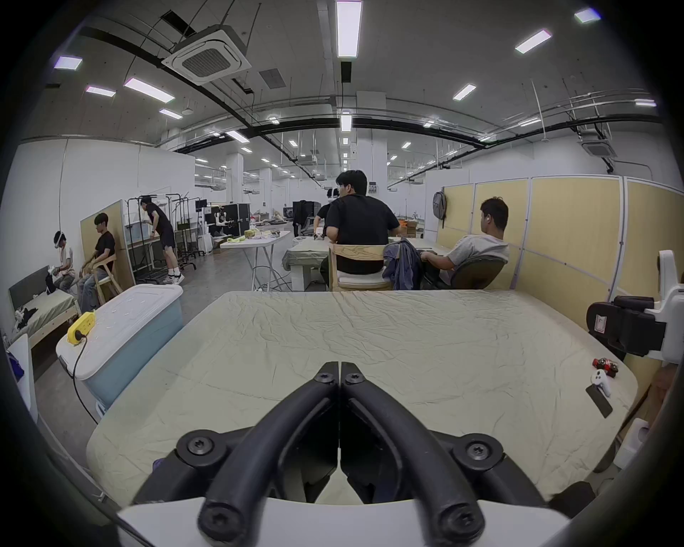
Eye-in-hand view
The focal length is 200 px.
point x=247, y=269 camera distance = 321.1 cm
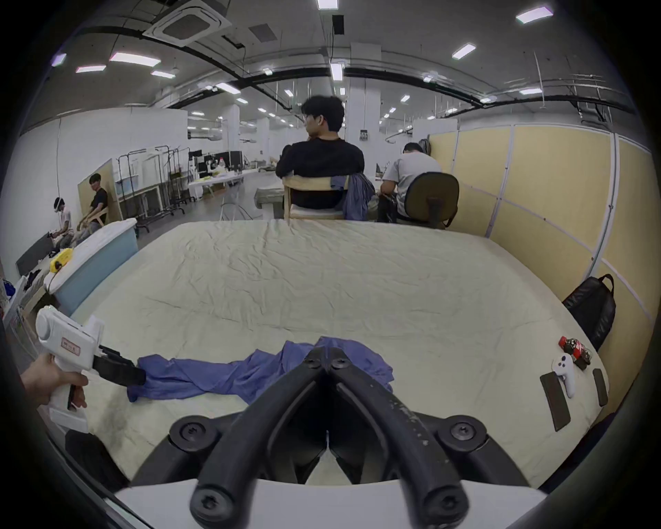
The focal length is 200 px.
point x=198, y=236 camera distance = 83.0 cm
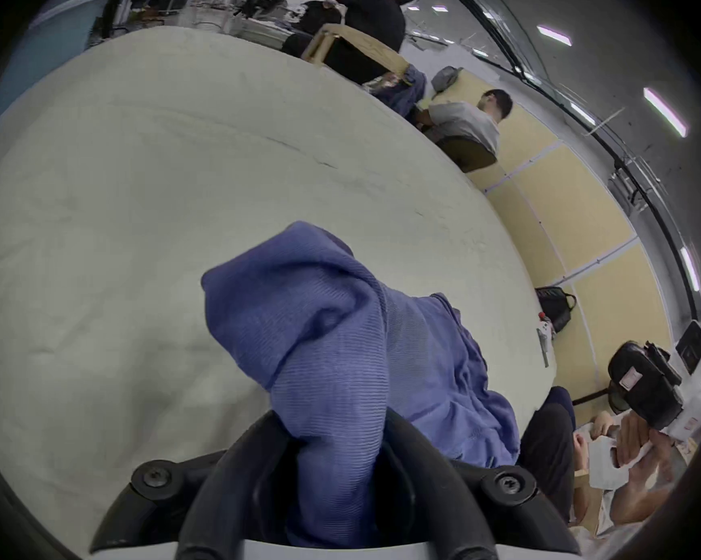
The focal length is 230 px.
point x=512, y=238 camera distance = 149.5 cm
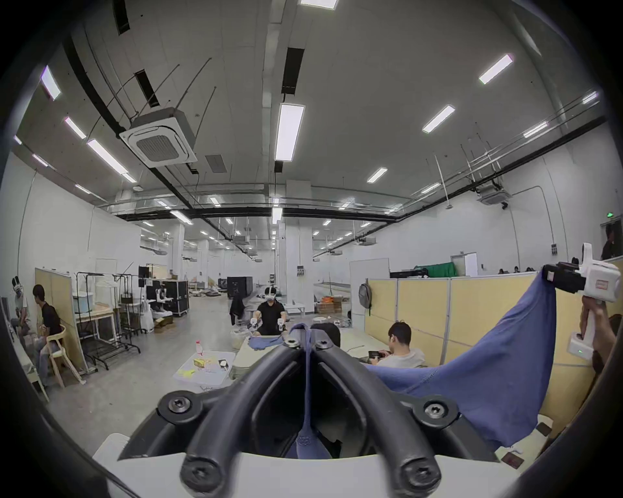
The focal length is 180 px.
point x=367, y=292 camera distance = 319.0 cm
